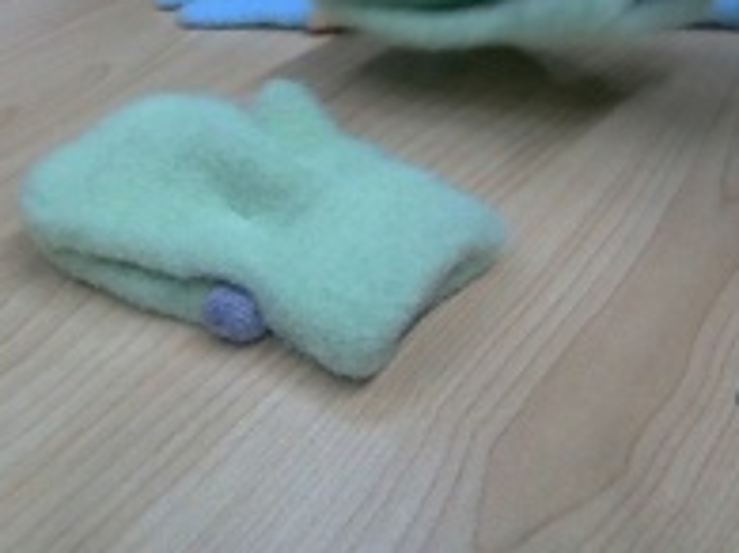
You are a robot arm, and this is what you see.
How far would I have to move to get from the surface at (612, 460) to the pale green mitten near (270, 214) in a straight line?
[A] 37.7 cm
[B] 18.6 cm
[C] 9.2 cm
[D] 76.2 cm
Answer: [C]
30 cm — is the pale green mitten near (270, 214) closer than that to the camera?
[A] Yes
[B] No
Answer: [A]
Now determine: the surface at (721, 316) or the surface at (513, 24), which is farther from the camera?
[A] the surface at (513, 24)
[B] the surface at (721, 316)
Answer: [A]
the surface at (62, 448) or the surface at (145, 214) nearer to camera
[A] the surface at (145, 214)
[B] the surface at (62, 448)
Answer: [B]
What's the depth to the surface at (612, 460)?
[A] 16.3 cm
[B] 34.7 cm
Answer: [A]
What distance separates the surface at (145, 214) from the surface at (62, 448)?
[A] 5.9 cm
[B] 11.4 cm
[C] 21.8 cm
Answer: [A]
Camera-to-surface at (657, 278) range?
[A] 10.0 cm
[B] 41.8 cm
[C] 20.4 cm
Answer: [C]
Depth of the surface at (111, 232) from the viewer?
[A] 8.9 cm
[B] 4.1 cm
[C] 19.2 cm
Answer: [C]
